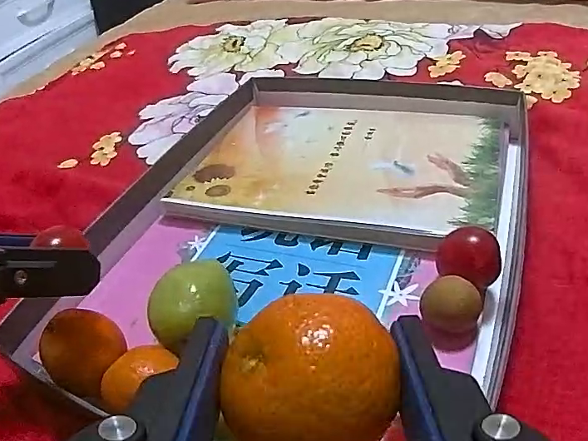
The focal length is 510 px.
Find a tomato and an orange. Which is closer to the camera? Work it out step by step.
Tomato: pixel (471, 252), depth ≈ 22.7 cm
Orange: pixel (309, 379), depth ≈ 9.3 cm
Depths: 9.3 < 22.7
Closer: orange
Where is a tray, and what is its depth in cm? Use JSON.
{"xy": [139, 237], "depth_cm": 31.4}
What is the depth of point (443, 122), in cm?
36.1
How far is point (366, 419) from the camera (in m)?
0.092
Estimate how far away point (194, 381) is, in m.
0.089
